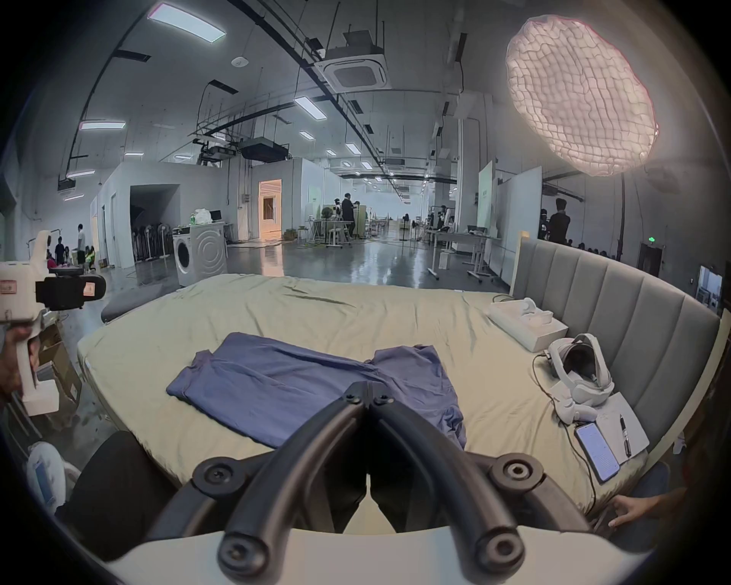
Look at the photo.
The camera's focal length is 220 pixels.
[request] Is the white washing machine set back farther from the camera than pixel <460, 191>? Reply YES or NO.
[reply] NO
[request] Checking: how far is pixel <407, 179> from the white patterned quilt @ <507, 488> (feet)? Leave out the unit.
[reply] Can't see any white patterned quilt
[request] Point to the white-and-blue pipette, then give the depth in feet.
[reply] Not visible
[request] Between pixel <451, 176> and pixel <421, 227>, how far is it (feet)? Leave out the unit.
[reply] 7.2
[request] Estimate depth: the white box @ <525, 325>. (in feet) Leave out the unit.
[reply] 2.1
